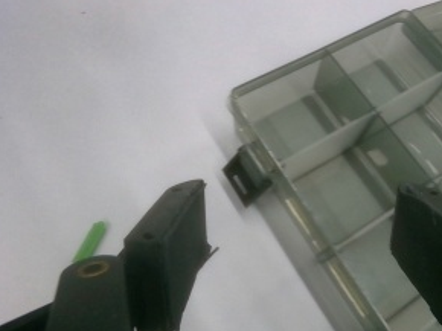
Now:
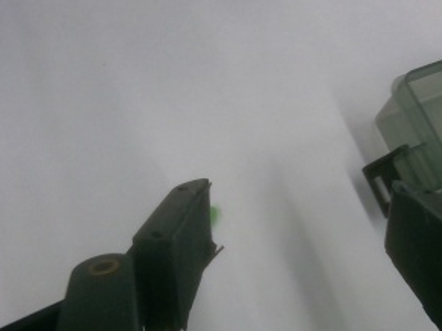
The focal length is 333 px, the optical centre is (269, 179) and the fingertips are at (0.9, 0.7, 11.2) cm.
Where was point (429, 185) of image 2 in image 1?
[265, 177]
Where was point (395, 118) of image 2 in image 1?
[237, 125]
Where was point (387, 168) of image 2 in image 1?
[239, 167]
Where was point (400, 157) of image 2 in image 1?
[244, 158]
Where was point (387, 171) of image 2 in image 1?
[239, 170]
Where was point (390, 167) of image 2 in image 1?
[240, 166]
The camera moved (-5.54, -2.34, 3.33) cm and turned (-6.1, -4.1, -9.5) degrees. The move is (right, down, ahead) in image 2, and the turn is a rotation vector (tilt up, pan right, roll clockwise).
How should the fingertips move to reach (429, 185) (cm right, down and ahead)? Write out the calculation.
Match in image 1: (265, 177)
Lens distortion: small
Corrected for the turn = (265, 177) rotated by (6.1, 4.1, 9.5) degrees = (292, 143)
Parallax in x = 292 - 429 = -137 px
Pixels from centre = 292 - 269 = 23 px
Depth = (focal length · move right - pixels from centre · move ahead) / parallax = (333 · (-5.54) - 23 · 3.33) / (-137) = (-1844.82 - 76.59) / (-137) = -1921.41 / (-137) = 14.0 cm
Right of the camera = (x - centre x) · depth / focal length = (429 - 269) · 14.0 / 333 = 6.7 cm
Down from the camera = (y - centre y) · depth / focal length = (185 - 179) · 14.0 / 333 = 0.3 cm
From the fingertips = (right, down, depth) - fingertips = (6.7, 0.3, 14.0) - (0.9, 0.7, 11.2) = (5.8, -0.4, 2.8) cm
Is that point where the fingertips would close? no
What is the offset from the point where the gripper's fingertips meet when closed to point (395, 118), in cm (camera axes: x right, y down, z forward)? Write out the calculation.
Match in image 1: (237, 125)
Lens distortion: small
Corrected for the turn = (237, 125) rotated by (6.1, 4.1, 9.5) degrees = (273, 86)
Parallax in x = 273 - 395 = -122 px
Pixels from centre = 273 - 269 = 4 px
Depth = (focal length · move right - pixels from centre · move ahead) / parallax = (333 · (-5.54) - 4 · 3.33) / (-122) = (-1844.82 - 13.32) / (-122) = -1858.14 / (-122) = 15.2 cm
Right of the camera = (x - centre x) · depth / focal length = (395 - 269) · 15.2 / 333 = 5.8 cm
Down from the camera = (y - centre y) · depth / focal length = (118 - 179) · 15.2 / 333 = -2.8 cm
From the fingertips = (right, down, depth) - fingertips = (5.8, -2.8, 15.2) - (0.9, 0.7, 11.2) = (4.9, -3.5, 4.0) cm
Is that point where the fingertips would close? no
